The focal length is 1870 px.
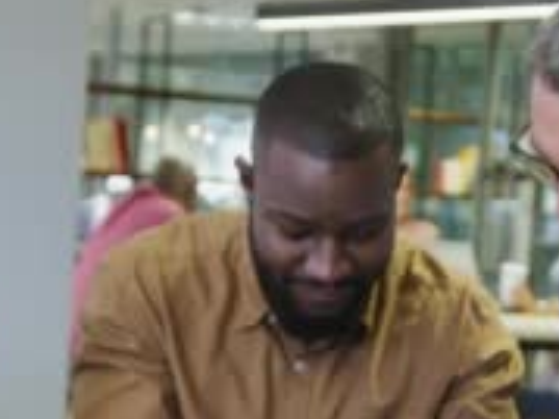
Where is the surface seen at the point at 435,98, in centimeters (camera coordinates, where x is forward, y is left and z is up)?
(1160, -97, 68)

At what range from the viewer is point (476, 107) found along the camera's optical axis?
1131cm

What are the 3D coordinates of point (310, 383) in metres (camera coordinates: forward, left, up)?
(1.83, -0.03, -0.17)

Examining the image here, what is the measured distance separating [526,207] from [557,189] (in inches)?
367

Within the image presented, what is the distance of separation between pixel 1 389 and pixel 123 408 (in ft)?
8.69

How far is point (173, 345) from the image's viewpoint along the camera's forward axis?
6.10 ft

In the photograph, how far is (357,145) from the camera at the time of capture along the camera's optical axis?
1.68 metres

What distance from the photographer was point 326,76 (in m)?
1.77

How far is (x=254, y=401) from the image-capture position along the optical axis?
184 cm

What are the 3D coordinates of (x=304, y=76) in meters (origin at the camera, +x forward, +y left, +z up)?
(1.79, -0.02, 0.13)

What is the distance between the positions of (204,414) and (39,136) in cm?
269

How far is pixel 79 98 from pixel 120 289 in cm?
265

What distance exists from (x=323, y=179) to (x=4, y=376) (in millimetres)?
2884

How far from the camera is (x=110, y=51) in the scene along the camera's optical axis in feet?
51.3

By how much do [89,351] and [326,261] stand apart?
0.33m

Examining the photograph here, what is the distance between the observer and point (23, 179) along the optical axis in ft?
14.6

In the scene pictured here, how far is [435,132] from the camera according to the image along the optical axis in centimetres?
1150

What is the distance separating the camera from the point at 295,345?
1.84m
